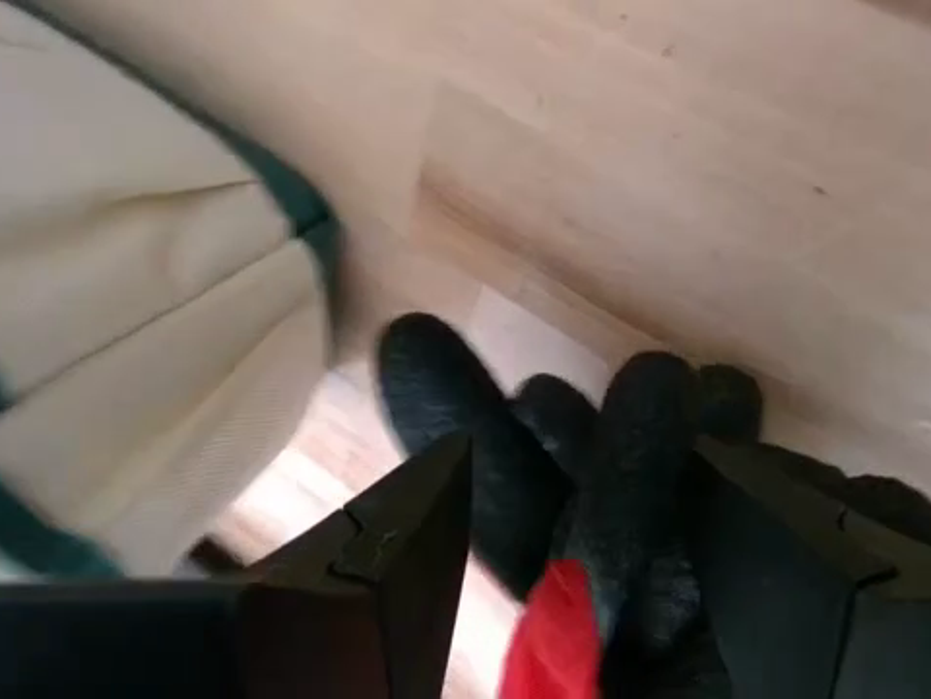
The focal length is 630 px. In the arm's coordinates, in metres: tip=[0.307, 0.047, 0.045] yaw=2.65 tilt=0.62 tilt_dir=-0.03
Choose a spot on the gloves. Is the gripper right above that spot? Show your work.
Gloves: pixel (615, 509)
Where the gripper would land: (580, 461)
Error right in the picture ~ 0.010 m
Error up in the picture ~ 0.000 m
Picture right, in the arm's axes = (cos(yaw), sin(yaw)) = (cos(2.65), sin(2.65)) = (-0.882, 0.472)
Picture up, in the arm's axes = (-sin(yaw), cos(yaw)) = (-0.472, -0.882)
Move = error right * picture right + error up * picture up = 0.010 * (-0.882, 0.472) + 0.000 * (-0.472, -0.882) = (-0.009, 0.005) m
Goal = tip + move = (0.307, 0.047) + (-0.009, 0.005) = (0.298, 0.052) m
Distance to move = sqrt((-0.009)**2 + 0.005**2) = 0.010 m
Lined up (within 0.02 m)? 0.010 < 0.02, so yes
